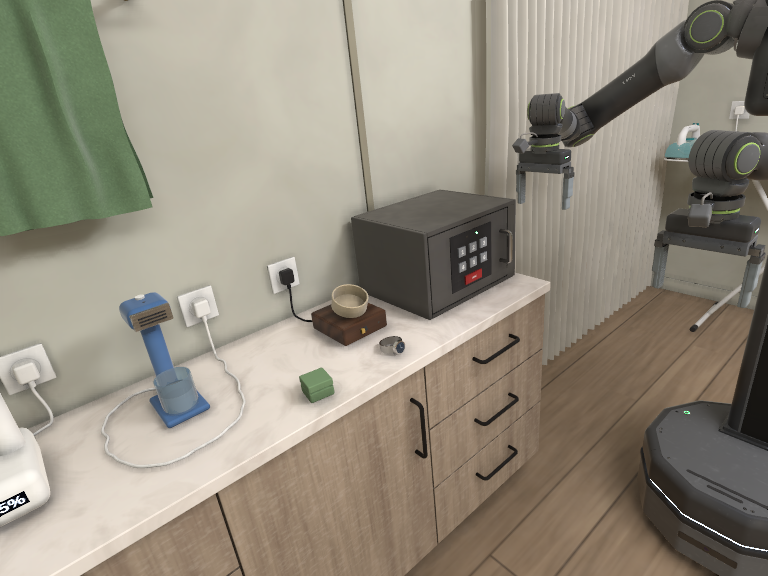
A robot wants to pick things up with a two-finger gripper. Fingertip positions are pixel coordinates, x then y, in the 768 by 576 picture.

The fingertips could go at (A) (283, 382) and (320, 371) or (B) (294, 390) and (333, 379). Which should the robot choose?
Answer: B

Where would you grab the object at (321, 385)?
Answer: [[298, 388], [337, 392]]

